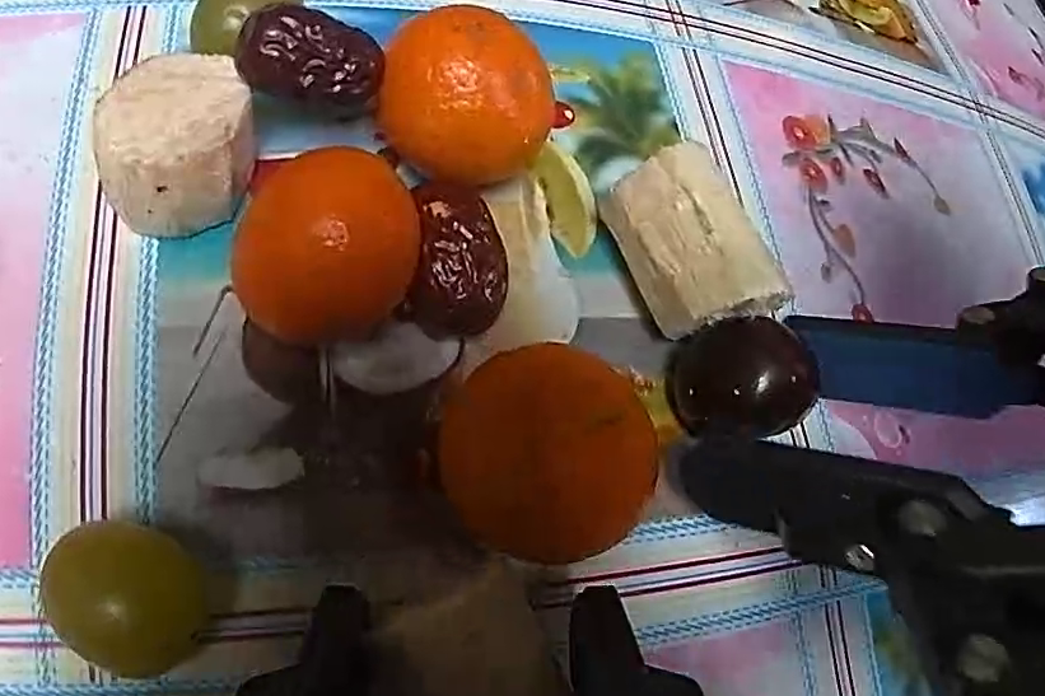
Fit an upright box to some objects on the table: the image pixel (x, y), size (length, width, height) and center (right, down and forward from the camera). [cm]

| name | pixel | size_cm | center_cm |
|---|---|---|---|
| dried red date | [299, 54] | [2.6, 1.5, 3.2] | [-4.1, -4.8, 14.1] |

